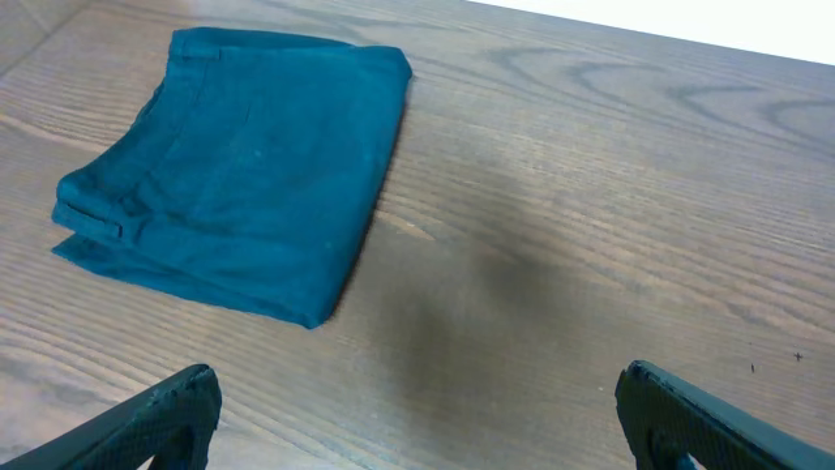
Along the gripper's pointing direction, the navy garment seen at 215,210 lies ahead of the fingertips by 23.9cm.
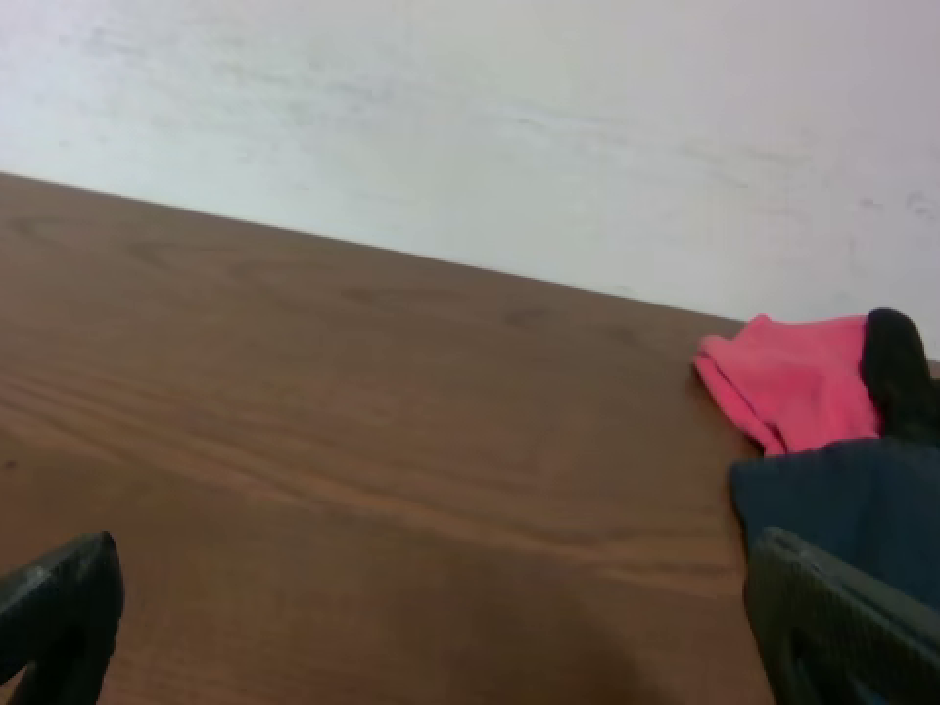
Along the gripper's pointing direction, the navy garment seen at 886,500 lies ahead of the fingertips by 19.4cm.
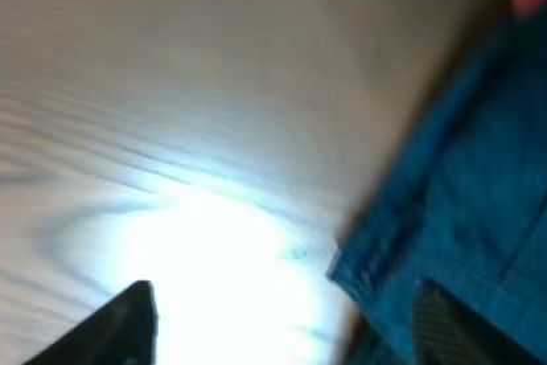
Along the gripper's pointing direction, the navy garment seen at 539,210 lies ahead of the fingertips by 11.0cm.
